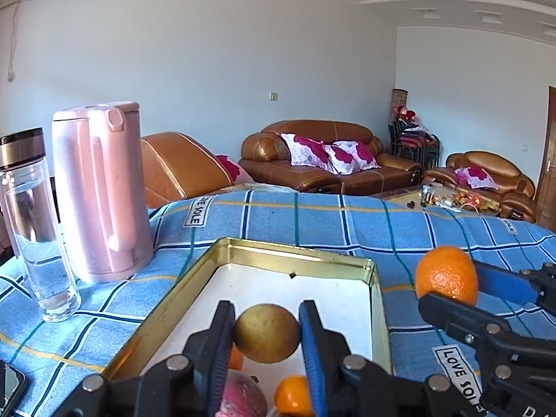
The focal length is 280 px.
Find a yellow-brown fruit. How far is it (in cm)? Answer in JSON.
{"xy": [266, 332], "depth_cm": 10.4}
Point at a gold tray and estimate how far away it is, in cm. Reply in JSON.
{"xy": [298, 252], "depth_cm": 34.7}
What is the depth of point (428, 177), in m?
3.067
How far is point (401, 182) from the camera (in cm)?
296.0
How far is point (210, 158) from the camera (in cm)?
131.6
